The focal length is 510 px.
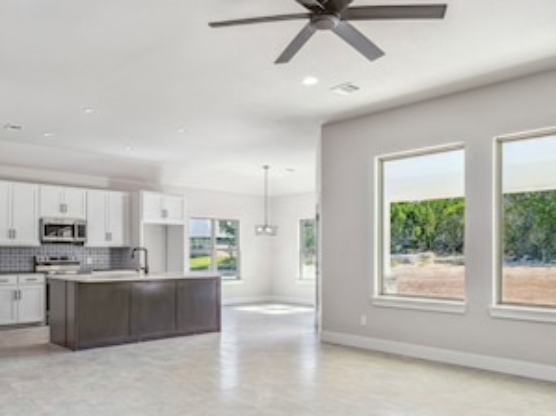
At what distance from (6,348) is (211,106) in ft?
13.0

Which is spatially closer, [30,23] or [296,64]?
[30,23]

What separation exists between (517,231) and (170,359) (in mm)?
3976

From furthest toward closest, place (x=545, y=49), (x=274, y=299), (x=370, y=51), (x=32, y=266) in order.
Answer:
(x=274, y=299), (x=32, y=266), (x=545, y=49), (x=370, y=51)

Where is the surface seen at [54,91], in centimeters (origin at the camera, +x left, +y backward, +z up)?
(243, -575, 124)

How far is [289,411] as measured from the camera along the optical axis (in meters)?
3.73

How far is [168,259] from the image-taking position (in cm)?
1046

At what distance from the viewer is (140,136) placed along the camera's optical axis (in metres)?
7.86

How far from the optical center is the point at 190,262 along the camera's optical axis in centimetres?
1107

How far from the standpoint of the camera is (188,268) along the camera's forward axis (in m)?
10.5

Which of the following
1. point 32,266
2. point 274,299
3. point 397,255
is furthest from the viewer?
point 274,299

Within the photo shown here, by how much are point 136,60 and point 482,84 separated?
11.3 ft

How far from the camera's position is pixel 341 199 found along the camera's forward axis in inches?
268

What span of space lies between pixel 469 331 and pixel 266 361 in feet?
7.25

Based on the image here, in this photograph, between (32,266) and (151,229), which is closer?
(32,266)

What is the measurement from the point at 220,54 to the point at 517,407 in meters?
3.84

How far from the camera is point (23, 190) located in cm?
838

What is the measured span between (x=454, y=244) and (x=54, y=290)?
5.20m

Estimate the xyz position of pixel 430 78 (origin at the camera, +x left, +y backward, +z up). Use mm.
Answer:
(-1526, -5258, 1265)

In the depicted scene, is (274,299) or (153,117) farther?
(274,299)

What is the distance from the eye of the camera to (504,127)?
5.24 m

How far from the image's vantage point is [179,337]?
7182 millimetres

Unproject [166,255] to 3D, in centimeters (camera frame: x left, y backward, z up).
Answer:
(229, -1047, -101)
